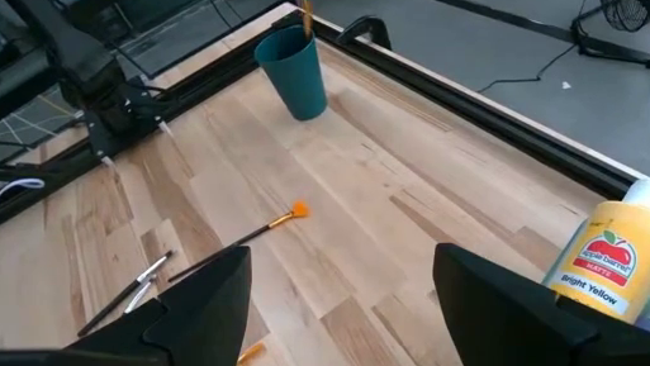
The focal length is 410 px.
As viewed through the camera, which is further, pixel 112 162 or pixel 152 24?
pixel 152 24

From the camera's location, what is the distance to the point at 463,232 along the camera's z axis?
0.399 metres

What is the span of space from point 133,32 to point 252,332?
3613 millimetres

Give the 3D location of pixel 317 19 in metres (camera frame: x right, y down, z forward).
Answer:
(-0.014, -0.296, 0.747)

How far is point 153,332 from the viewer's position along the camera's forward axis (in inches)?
2.38

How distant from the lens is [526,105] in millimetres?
1688

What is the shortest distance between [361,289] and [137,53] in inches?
134.72

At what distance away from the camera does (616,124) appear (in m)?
1.501

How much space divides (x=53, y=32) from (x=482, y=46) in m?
1.935

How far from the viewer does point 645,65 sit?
164.8 cm

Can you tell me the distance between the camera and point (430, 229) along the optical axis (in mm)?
411

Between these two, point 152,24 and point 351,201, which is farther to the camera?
point 152,24

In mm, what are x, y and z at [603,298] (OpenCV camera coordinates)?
(164, 68, 245)

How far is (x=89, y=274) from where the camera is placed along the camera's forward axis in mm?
503

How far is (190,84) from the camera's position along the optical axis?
2.407 ft

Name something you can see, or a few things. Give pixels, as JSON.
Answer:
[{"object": "brush", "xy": [307, 22]}]

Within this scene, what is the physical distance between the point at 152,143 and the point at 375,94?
0.368m

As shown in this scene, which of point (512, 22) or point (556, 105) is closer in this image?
point (556, 105)
